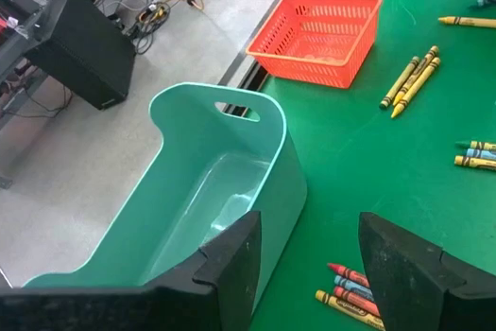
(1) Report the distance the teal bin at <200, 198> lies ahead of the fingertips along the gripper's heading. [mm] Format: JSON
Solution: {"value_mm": 263}
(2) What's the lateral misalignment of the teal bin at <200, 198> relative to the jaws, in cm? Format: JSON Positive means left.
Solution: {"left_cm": 11.8}
